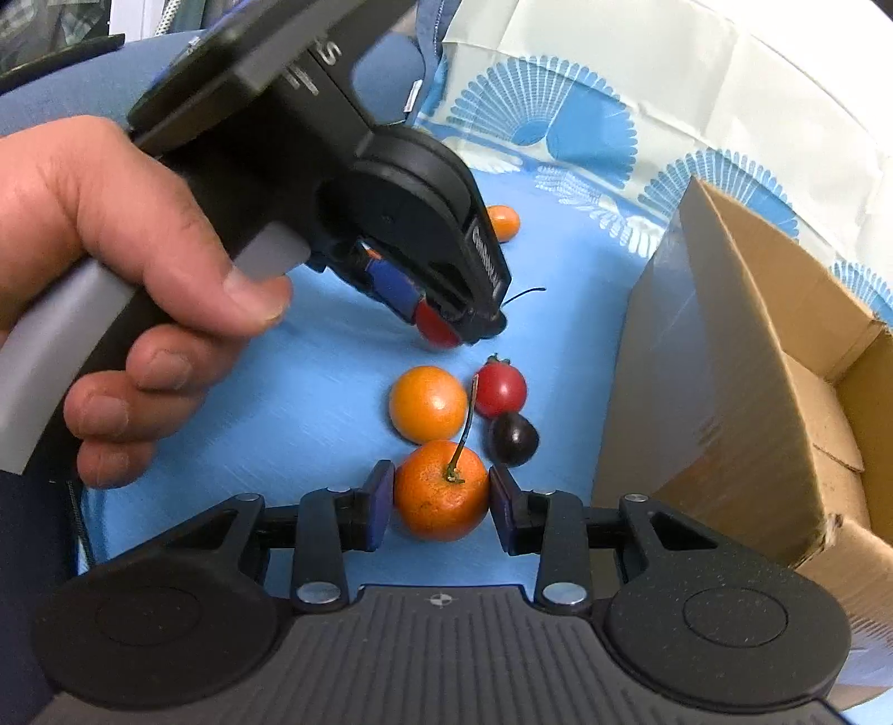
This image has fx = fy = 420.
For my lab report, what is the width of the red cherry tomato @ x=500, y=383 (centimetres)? I'd put it at 2.8 centimetres.
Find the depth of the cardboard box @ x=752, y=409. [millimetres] I'd say 109 millimetres.
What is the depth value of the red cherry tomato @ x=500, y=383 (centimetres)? 22.5 centimetres, roughly.
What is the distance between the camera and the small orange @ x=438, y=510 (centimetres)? I'd estimate 12.1 centimetres.
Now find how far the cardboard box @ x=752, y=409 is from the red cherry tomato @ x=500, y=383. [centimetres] Approximately 13.6 centimetres.
